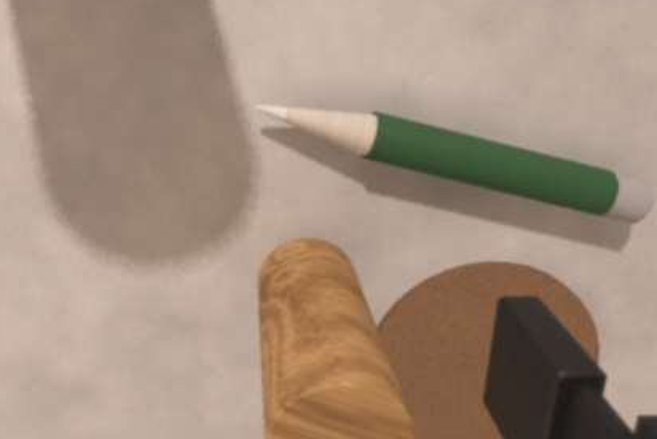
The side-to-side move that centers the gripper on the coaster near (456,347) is 3.6 inches right.
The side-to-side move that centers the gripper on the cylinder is 1.0 inches right.
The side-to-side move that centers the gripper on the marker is 3.3 inches right.
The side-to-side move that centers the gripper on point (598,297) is 5.9 inches right.
